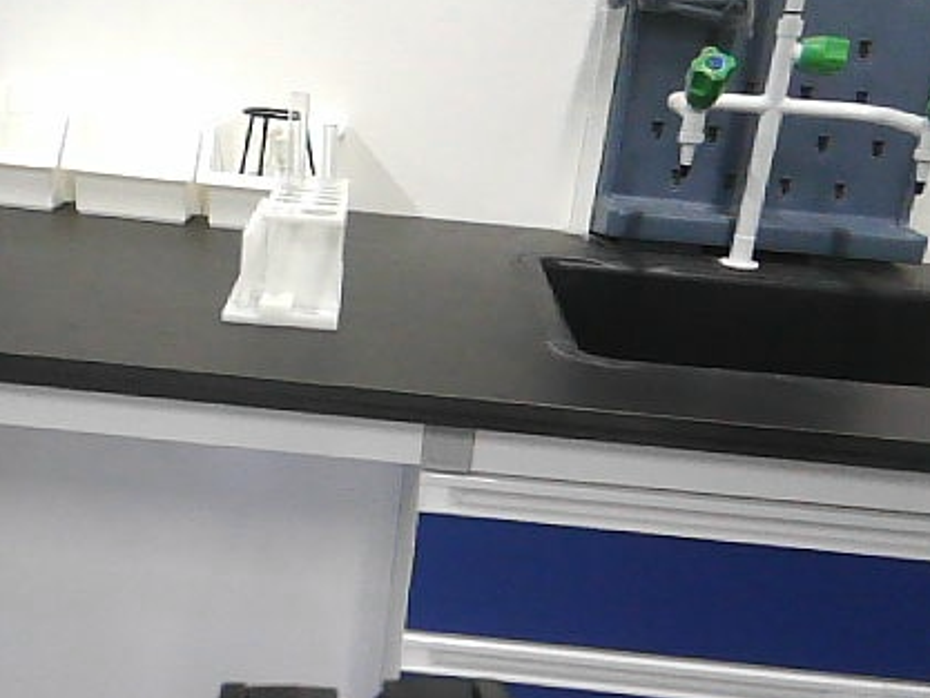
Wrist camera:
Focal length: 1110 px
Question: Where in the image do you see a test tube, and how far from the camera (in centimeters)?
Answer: (299,137), 137 centimeters

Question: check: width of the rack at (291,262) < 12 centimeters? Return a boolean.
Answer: True

